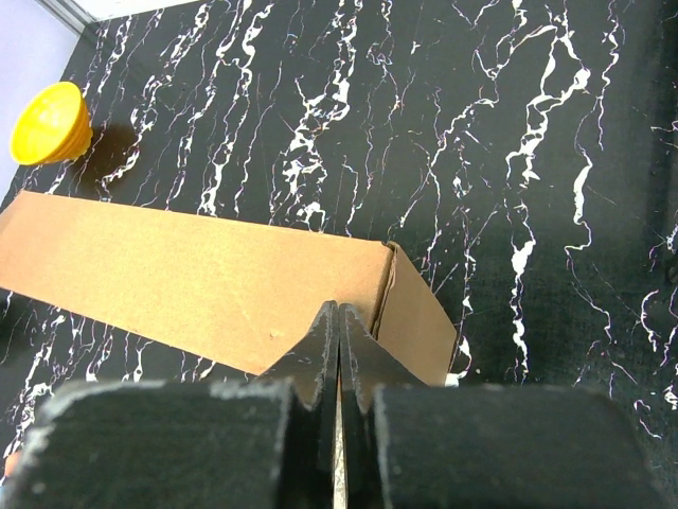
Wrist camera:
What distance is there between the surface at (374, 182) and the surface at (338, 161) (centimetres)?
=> 4.8 centimetres
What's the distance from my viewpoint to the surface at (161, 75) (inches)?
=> 22.2 inches
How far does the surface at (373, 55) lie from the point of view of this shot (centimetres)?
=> 43.2 centimetres
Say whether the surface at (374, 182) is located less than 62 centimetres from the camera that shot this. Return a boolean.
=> True
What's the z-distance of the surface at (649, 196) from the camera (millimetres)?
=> 292 millimetres
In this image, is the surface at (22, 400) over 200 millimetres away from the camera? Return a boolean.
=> True
